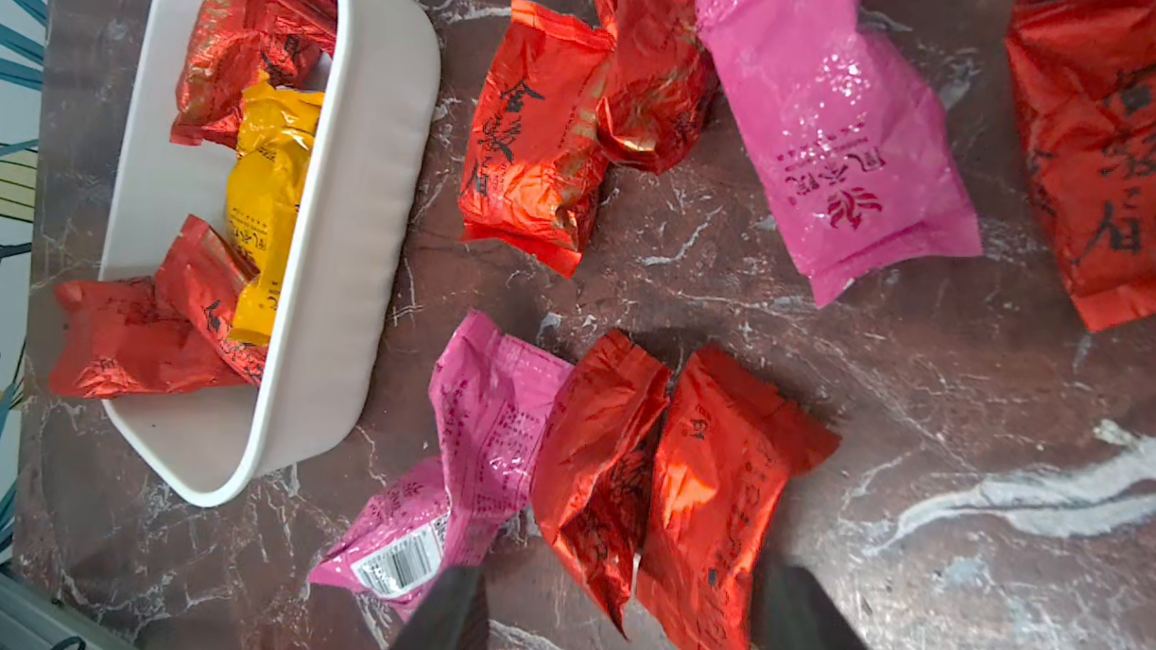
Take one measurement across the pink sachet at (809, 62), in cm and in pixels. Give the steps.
True size ≈ 4.8 cm
Opposite edges: (725, 91), (885, 37)
Apparent size = √((885 − 725)² + (91 − 37)²) = 169 px
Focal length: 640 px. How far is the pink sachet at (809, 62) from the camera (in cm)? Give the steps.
Distance from the camera = focal length × true size ÷ apparent size = 640 × 4.8 ÷ 169 = 18.2 cm
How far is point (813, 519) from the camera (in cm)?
21.3
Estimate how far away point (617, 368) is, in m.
0.234
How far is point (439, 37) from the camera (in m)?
0.314
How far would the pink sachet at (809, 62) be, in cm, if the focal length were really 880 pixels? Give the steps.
Distance from the camera = focal length × true size ÷ apparent size = 880 × 4.8 ÷ 169 = 25.0 cm
